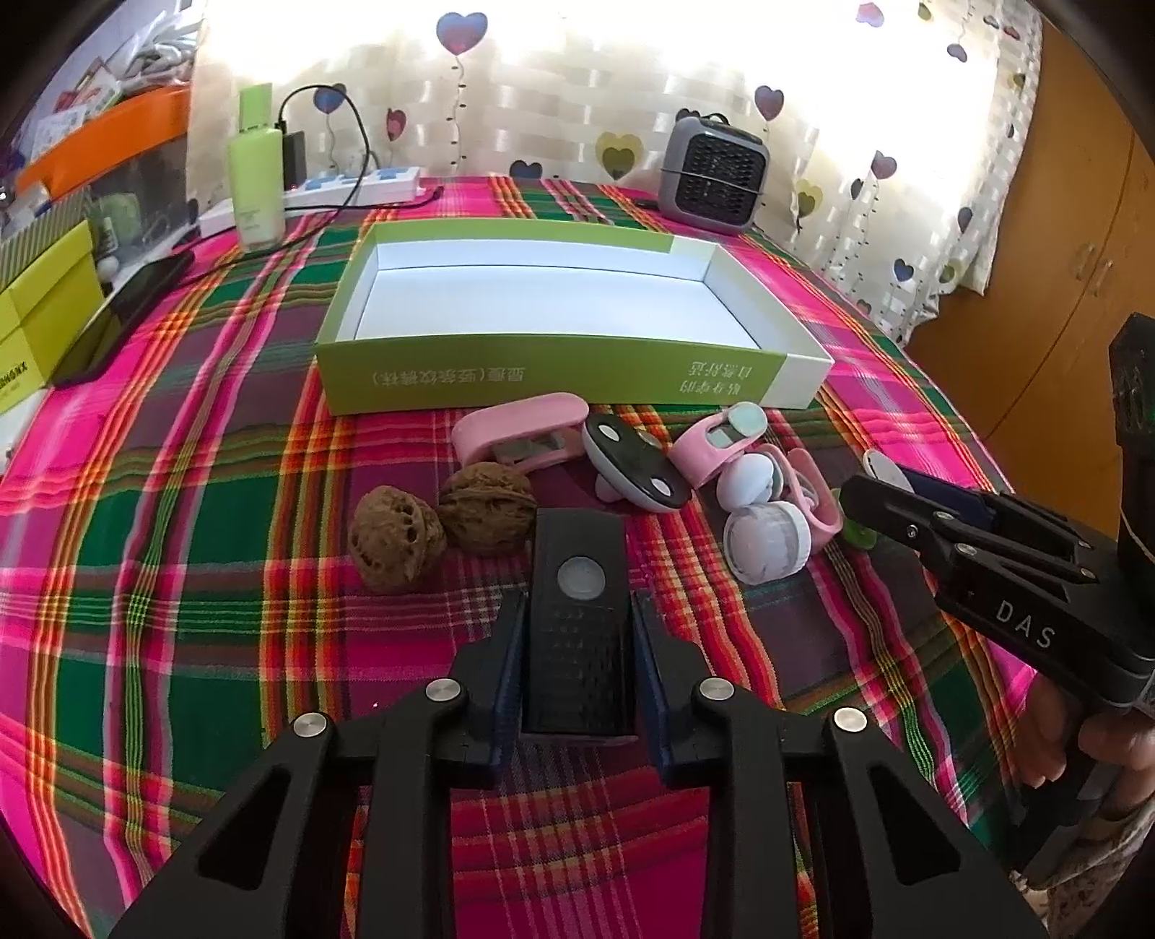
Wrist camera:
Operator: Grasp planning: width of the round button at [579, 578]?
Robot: 0.5 in.
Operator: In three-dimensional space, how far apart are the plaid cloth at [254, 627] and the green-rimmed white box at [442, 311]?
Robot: 7.1 in.
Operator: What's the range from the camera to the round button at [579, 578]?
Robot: 4.5 in.
